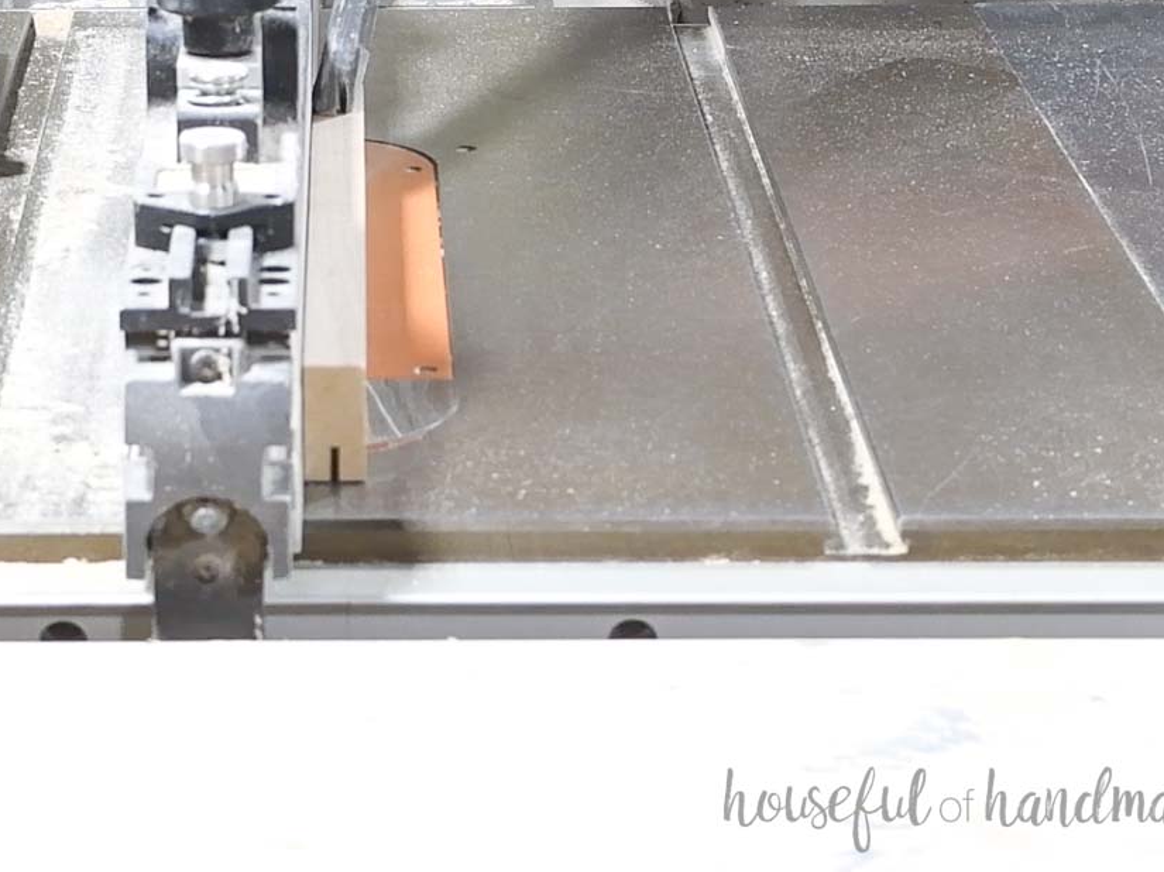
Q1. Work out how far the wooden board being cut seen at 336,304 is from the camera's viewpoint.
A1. 1.60m

